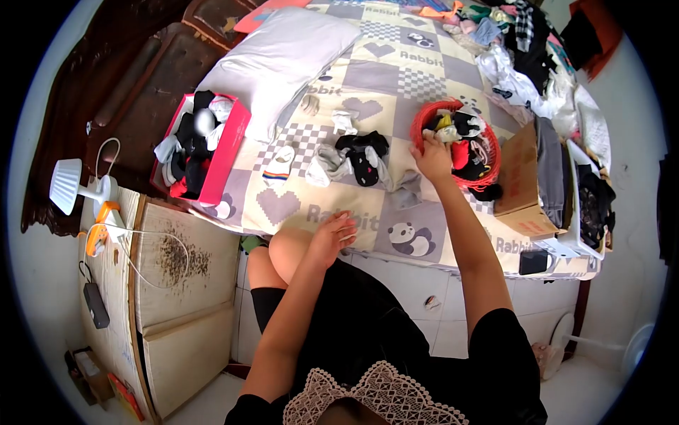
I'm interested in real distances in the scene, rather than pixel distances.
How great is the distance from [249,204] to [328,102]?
0.404 metres

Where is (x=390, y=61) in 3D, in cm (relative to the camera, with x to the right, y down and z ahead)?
(19.5, -57.6, 68.7)

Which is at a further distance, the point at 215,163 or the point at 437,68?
the point at 437,68

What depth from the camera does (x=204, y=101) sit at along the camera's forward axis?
47.5 cm

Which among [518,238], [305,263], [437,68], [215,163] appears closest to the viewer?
[305,263]

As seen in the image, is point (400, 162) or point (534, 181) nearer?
point (534, 181)

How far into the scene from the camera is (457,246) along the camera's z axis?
1.228ft

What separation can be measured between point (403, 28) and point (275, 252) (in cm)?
109.2

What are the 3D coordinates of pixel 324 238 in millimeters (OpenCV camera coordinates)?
(-32, 56, 421)

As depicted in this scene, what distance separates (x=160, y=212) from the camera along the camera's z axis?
417 millimetres

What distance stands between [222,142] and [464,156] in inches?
24.23

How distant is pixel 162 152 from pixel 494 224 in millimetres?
999

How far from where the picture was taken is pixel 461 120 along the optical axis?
48.2cm

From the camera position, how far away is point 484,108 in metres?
0.643

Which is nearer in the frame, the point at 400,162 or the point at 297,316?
the point at 297,316

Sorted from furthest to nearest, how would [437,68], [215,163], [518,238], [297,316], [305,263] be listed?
[437,68]
[518,238]
[215,163]
[305,263]
[297,316]

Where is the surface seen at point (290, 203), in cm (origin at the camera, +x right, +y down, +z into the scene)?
(-13.4, -1.8, 57.4)

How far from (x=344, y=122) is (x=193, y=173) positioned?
0.430 meters

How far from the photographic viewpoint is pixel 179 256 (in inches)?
20.06

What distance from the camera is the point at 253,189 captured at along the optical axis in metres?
0.574

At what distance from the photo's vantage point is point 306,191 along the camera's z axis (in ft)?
1.877

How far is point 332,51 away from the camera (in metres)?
0.642

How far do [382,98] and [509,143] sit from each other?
47.6 cm
